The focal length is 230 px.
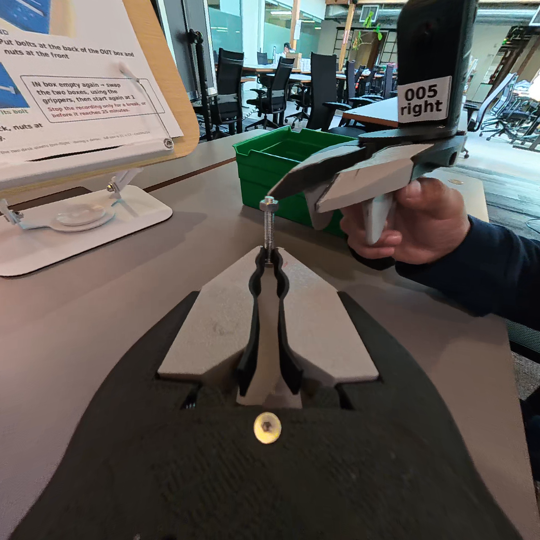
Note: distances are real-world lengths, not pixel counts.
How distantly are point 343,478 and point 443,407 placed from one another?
0.033 meters

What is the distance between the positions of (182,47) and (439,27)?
83.8cm

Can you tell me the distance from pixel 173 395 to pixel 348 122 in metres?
2.908

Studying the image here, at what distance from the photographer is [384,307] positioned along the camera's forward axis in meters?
0.270

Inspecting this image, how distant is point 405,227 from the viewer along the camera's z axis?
0.719ft

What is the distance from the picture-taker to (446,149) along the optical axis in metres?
0.138

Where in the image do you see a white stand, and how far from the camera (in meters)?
(87, 233), 0.327 meters

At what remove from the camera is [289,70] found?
329.0 cm

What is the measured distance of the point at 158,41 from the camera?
0.970ft

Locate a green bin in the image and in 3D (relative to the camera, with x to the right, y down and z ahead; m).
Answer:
[263, 163], at (-0.010, -0.164, 0.350)

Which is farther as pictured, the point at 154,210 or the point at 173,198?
the point at 173,198

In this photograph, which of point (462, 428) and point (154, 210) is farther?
point (154, 210)

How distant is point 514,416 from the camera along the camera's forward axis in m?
0.192

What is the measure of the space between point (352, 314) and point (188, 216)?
1.194ft

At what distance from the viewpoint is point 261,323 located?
9.52 inches

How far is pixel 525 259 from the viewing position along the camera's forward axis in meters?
0.226

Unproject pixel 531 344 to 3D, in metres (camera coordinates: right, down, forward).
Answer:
(0.374, 0.107, 0.325)

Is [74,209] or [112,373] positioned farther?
[74,209]

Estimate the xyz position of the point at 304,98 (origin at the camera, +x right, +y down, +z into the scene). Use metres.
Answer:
(0.621, -3.089, 4.082)

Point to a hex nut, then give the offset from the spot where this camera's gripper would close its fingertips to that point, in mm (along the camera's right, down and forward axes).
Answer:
[268,203], offset (0, -22, -25)
